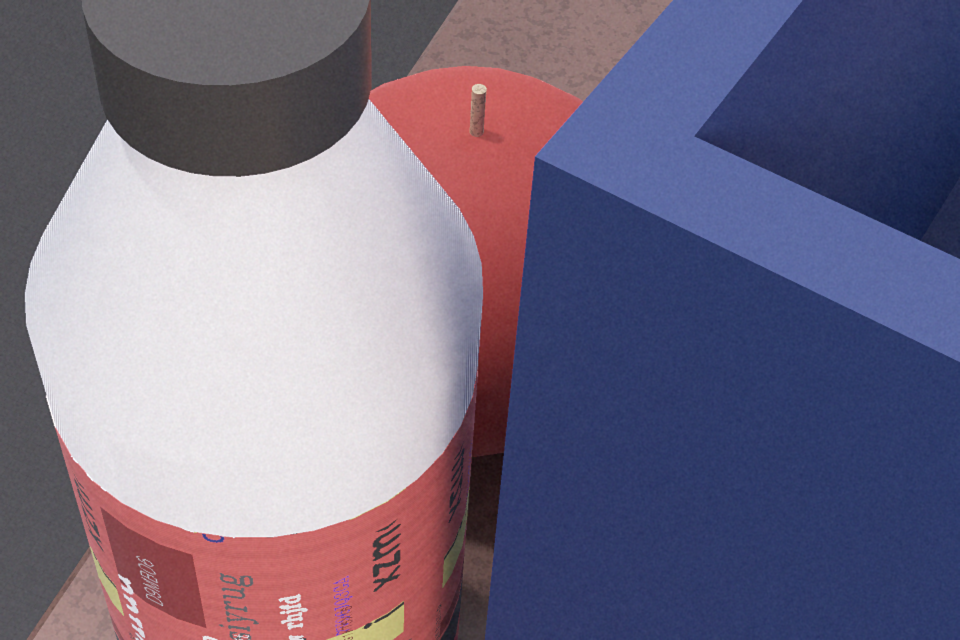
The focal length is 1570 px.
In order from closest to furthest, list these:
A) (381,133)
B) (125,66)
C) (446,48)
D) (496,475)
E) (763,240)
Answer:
(763,240)
(125,66)
(381,133)
(496,475)
(446,48)

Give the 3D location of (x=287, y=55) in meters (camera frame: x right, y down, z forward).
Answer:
(-0.019, -0.027, 0.158)

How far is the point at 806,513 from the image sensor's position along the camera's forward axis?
0.143m

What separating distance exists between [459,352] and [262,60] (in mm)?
51

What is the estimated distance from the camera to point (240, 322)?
0.575 ft

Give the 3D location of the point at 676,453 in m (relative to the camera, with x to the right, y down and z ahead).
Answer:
(0.019, 0.013, 0.148)

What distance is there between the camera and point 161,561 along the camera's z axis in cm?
20.4

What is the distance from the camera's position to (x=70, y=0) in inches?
63.57

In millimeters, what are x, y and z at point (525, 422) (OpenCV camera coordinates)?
(5, 10, 159)

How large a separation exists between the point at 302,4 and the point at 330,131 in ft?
0.044

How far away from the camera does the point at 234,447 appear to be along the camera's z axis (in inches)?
7.15

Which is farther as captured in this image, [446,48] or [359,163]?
[446,48]

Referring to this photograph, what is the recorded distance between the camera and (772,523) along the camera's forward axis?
147 mm

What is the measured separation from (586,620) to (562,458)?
0.029m

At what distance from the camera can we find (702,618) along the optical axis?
0.165 m

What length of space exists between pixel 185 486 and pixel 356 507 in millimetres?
22

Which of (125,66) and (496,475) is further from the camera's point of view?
(496,475)

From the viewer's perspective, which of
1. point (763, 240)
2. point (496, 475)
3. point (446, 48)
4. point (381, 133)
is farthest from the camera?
point (446, 48)

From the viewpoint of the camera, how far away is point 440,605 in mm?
239

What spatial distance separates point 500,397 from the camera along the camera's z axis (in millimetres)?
274

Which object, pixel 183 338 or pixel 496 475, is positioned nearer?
pixel 183 338

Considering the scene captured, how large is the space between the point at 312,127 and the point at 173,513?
57mm

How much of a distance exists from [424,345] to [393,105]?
4.07 inches
